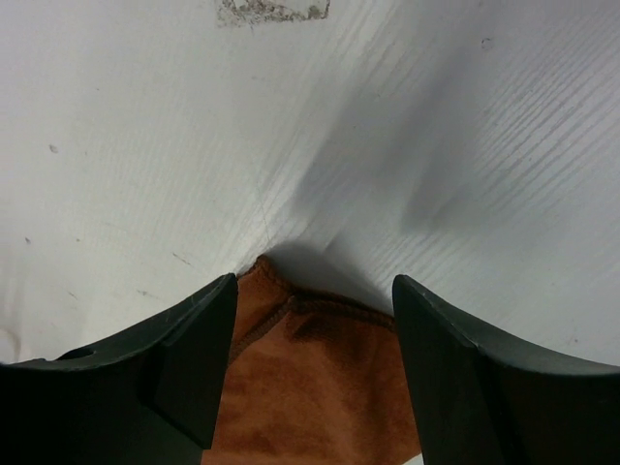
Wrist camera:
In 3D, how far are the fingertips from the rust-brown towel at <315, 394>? 106 mm
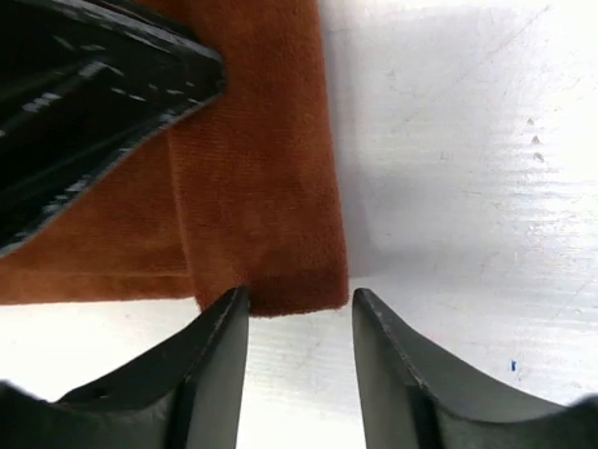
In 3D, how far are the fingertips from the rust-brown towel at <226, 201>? 37 mm
